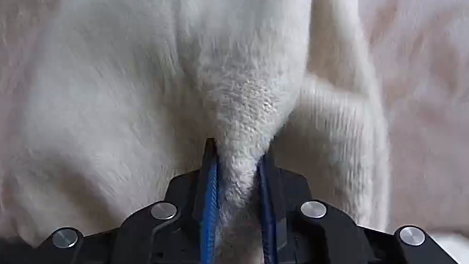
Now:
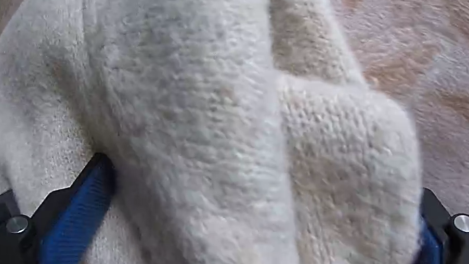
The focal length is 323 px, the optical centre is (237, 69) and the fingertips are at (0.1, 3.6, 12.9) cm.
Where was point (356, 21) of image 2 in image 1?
[375, 51]
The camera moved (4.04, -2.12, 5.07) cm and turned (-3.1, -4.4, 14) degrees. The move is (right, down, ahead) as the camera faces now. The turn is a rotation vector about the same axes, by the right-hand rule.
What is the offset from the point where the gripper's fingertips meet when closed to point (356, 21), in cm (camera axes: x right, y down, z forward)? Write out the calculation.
Same point in image 1: (375, 51)
Lens distortion: too large to triangulate
Depth by eye: about 11.5 cm
Right of the camera: about 4.5 cm
Down from the camera: about -1.8 cm
From the fingertips = (right, down, depth) - fingertips = (4.5, -1.8, 11.5) - (0.1, 3.6, 12.9) = (4.4, -5.4, -1.4) cm
Between the fingers? no
